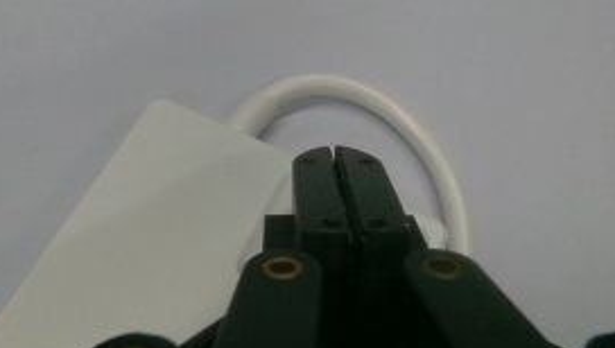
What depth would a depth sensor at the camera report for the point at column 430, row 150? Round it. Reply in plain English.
0.15 m or so.
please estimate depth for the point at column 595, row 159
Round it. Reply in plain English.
It's roughly 0.16 m from the lens.
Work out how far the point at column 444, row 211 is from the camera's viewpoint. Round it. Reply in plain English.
Looks like 0.15 m.
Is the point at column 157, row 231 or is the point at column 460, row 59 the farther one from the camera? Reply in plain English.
That's the point at column 460, row 59.
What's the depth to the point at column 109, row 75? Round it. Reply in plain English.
The camera is 0.16 m from the point at column 109, row 75.
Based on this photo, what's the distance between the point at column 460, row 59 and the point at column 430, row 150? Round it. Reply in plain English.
I'd say 0.04 m.
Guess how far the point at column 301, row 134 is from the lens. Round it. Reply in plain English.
Roughly 0.16 m.
